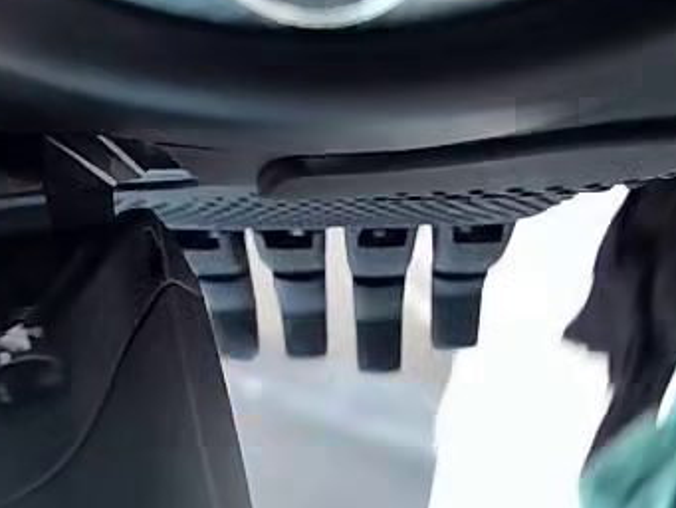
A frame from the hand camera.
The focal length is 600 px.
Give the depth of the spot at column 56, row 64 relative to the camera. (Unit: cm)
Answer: 4.7 cm
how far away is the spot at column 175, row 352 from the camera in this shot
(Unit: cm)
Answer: 6.6 cm
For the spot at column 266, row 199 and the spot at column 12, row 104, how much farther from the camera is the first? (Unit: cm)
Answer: 2.3 cm
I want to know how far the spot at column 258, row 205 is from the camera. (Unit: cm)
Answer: 7.6 cm
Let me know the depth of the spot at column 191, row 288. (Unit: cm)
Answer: 7.4 cm
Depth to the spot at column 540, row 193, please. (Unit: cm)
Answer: 7.8 cm
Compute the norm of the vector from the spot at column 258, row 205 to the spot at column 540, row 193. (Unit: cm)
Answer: 3.5 cm
